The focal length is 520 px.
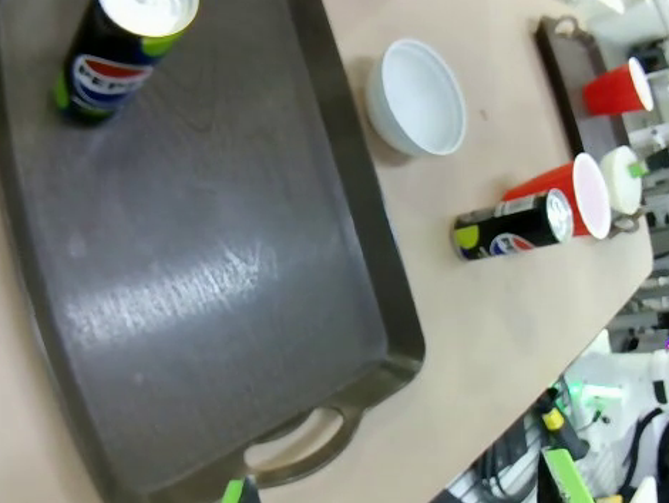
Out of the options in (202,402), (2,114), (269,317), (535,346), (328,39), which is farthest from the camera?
(535,346)

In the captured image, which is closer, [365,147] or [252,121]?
[252,121]

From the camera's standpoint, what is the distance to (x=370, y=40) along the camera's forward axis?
19.11 inches

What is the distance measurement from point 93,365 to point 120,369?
1.8 cm

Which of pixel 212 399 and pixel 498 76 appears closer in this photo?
pixel 212 399

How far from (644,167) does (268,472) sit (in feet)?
2.545

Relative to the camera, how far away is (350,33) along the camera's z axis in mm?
470

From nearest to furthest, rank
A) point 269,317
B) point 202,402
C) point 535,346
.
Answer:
point 202,402 → point 269,317 → point 535,346

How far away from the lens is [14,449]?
0.236 m

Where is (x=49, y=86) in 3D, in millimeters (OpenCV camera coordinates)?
(-182, -105, 282)

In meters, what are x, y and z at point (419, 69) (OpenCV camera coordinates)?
(0.080, -0.179, 0.480)

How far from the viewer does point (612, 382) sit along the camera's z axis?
0.906 m

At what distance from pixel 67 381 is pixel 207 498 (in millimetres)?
111

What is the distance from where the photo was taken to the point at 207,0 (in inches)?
14.47

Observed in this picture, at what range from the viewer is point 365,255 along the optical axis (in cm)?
43.1

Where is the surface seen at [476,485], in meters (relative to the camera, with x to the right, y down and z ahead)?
(0.210, 0.353, 0.704)

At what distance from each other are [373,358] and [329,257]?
93 mm

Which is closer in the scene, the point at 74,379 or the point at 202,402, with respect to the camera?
the point at 74,379

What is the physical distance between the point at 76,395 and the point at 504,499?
0.705 meters

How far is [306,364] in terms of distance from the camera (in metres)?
0.378

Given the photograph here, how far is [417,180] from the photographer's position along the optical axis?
49.7 centimetres

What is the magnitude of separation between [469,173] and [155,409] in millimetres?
411

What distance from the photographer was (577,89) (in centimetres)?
82.8
